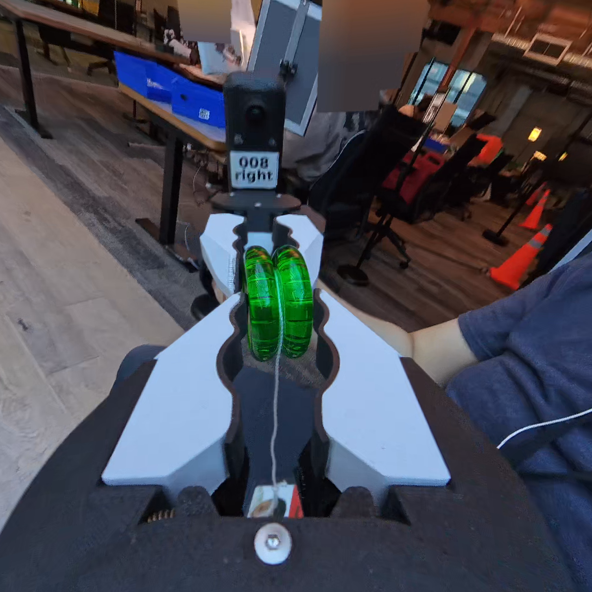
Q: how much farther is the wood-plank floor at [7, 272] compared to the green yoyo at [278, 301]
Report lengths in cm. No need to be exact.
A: Approximately 112 cm.
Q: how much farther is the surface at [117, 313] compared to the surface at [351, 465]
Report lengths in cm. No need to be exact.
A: Approximately 123 cm.
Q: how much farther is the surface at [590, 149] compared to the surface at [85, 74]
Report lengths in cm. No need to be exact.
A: Approximately 71 cm.
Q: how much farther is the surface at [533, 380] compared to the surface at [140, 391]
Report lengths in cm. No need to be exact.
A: Approximately 21 cm.
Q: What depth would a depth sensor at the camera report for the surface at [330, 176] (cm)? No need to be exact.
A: Approximately 146 cm.
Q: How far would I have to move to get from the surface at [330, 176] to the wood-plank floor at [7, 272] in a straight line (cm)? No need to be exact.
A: Approximately 142 cm.
